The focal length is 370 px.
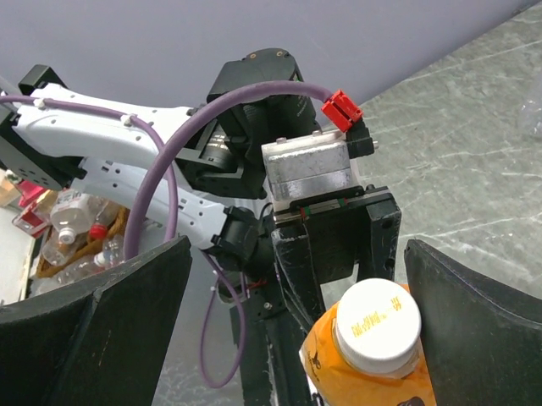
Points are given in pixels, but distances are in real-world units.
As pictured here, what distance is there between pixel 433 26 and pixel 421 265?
2.391 feet

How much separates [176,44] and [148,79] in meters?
0.087

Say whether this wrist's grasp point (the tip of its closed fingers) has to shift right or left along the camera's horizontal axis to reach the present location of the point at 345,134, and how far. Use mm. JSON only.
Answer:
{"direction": "right", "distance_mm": 30}

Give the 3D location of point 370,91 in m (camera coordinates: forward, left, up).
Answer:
(0.775, -0.216, 0.241)

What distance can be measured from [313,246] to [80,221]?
0.783 m

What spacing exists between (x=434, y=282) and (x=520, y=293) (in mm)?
28

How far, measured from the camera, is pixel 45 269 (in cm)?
96.5

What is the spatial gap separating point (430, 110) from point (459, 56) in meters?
0.142

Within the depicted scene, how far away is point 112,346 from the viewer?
0.098m

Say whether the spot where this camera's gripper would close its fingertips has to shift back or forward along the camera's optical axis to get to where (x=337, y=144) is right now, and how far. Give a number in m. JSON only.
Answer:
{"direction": "forward", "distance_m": 0.032}

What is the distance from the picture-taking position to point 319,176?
0.185 m

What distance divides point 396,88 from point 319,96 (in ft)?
1.991

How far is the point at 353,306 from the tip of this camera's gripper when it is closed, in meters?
0.034

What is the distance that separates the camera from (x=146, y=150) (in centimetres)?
35.9

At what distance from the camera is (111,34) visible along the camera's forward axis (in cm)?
63.0

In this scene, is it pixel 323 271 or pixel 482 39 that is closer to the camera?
pixel 323 271

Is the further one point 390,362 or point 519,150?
point 519,150

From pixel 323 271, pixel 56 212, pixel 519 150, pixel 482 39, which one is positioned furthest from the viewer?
pixel 56 212

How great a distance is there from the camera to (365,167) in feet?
2.179

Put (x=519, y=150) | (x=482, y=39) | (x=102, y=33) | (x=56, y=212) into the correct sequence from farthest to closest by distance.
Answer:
(x=56, y=212) → (x=482, y=39) → (x=102, y=33) → (x=519, y=150)

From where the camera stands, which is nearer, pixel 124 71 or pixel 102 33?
pixel 102 33

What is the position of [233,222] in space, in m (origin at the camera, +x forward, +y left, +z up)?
(0.557, 0.054, -0.030)

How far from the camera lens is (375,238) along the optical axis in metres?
0.231

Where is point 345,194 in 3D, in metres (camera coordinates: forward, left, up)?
(0.236, -0.049, 0.006)

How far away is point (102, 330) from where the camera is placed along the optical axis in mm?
94

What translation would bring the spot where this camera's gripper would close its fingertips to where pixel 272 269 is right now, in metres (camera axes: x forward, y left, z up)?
(0.484, 0.006, -0.096)

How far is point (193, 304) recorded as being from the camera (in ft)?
2.333
